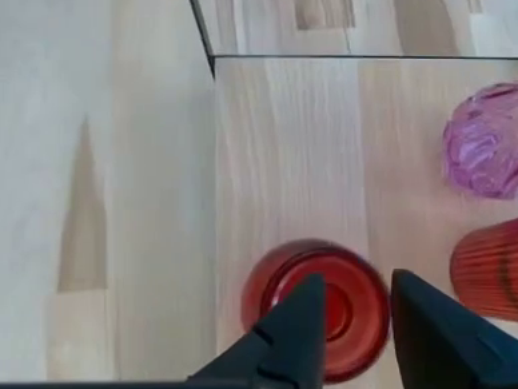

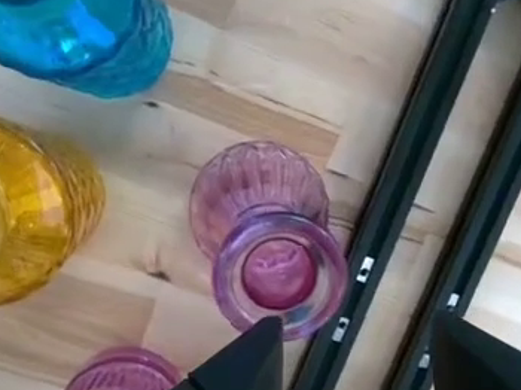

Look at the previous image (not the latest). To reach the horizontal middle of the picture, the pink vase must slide left.
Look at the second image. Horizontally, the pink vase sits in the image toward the left.
